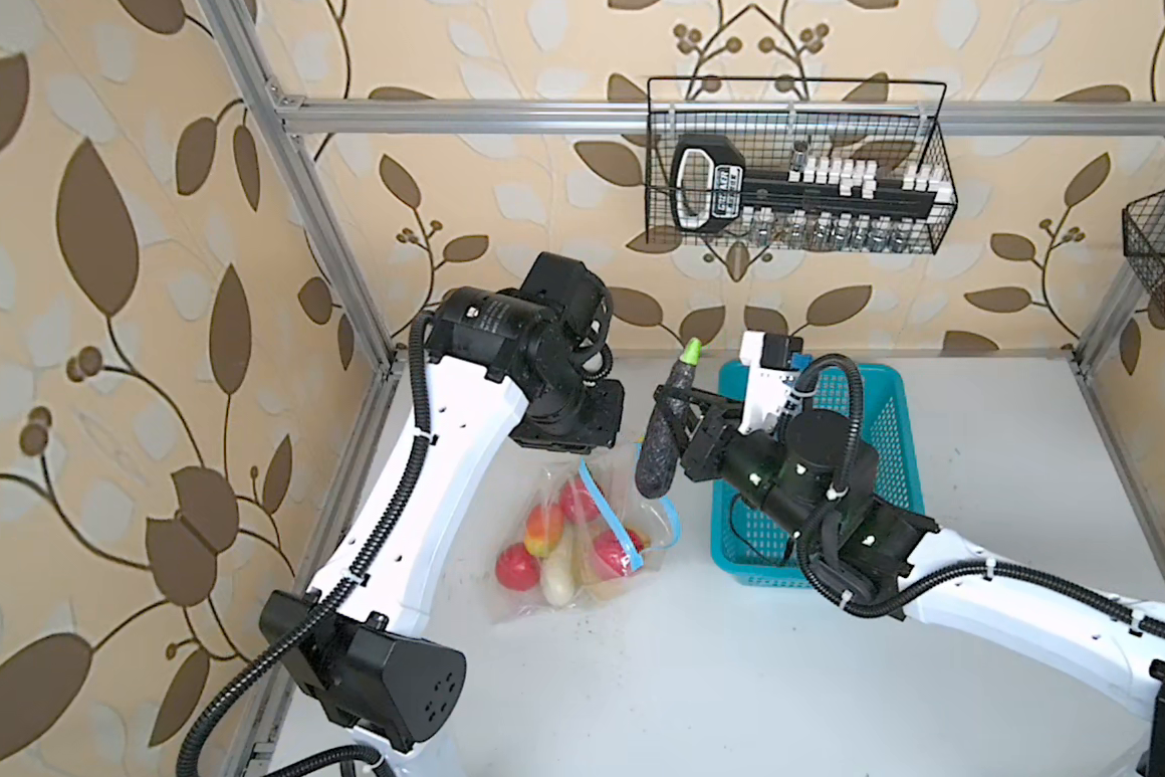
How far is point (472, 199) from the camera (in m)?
1.041
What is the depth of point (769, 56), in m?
0.889
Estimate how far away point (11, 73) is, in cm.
60.6
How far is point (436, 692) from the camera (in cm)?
50.0
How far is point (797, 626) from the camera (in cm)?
92.5
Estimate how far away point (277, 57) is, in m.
0.900
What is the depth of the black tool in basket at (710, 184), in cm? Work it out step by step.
Physical size ≈ 11.6 cm
Edges: (710, 134), (710, 233)
Size in the image = 233 − 134 = 99 px
Focal length ≈ 740 px
Distance from the camera = focal length × physical size / size in the image = 740 × 11.6 / 99 = 86.7 cm
